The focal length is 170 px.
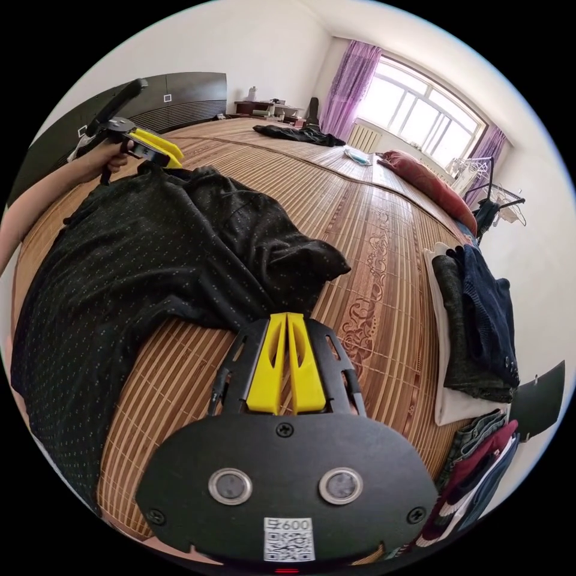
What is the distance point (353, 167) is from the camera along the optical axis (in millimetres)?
604

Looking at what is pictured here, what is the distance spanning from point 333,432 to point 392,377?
19.3 centimetres

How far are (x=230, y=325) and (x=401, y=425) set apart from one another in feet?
0.809

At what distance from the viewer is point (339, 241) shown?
0.988 feet

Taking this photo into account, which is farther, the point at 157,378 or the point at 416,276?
the point at 416,276

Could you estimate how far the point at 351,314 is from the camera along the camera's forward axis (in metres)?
0.224

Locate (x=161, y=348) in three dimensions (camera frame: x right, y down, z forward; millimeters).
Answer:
(-150, 62, 158)

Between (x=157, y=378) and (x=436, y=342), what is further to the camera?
(x=436, y=342)

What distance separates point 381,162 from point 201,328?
1.212 m

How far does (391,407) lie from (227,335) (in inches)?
8.66

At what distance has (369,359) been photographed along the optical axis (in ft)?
0.631

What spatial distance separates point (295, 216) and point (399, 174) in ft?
3.044

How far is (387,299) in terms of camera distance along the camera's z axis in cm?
24.2

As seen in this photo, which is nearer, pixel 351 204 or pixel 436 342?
pixel 436 342

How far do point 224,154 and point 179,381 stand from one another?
0.652 m

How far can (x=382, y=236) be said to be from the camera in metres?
0.327

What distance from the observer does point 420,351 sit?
0.663 feet

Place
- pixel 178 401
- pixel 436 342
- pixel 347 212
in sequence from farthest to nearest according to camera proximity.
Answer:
pixel 347 212
pixel 436 342
pixel 178 401

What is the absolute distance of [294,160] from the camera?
49.1cm

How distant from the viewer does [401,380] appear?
179 mm

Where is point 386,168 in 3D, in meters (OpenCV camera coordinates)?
(0.570, -0.751, 0.731)

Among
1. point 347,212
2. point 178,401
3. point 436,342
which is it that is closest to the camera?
point 178,401

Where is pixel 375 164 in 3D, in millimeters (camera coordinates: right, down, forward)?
(501, -768, 734)
